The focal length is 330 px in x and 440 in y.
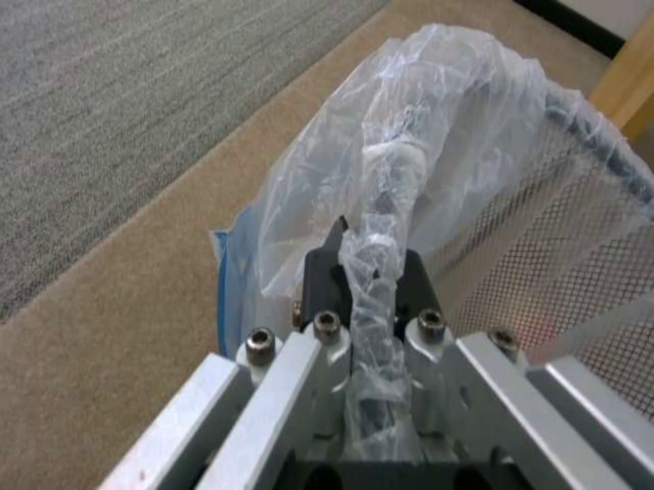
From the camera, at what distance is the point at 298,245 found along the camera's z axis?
150mm

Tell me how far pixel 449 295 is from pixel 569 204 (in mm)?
80

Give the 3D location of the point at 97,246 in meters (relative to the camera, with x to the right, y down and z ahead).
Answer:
(-0.286, 0.000, 0.406)

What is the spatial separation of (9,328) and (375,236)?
0.426 metres

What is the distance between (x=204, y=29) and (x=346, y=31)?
1.042ft

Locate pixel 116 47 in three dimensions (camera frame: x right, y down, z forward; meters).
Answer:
(-0.384, -0.273, 0.594)

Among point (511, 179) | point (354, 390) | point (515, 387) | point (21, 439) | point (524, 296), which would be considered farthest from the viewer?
point (21, 439)

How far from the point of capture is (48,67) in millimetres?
537

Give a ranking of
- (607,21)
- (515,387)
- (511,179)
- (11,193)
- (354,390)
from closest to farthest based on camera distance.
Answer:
(515,387) < (354,390) < (511,179) < (11,193) < (607,21)

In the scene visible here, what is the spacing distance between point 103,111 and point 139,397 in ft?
1.208

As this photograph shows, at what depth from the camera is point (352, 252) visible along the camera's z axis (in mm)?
108

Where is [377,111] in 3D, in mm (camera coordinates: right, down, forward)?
(20, -41, 133)

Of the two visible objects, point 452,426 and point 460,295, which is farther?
point 460,295

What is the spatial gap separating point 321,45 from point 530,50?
2.043 ft

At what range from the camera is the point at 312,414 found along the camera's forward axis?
0.272 ft

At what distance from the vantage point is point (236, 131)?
0.545 metres

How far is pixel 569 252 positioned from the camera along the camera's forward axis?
0.662 ft

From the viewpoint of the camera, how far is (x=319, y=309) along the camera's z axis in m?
0.101

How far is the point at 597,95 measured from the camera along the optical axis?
2.636ft

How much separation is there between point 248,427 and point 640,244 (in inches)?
8.91

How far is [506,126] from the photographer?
0.158 meters

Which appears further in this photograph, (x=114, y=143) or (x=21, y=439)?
(x=114, y=143)

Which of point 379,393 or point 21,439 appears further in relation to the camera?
point 21,439
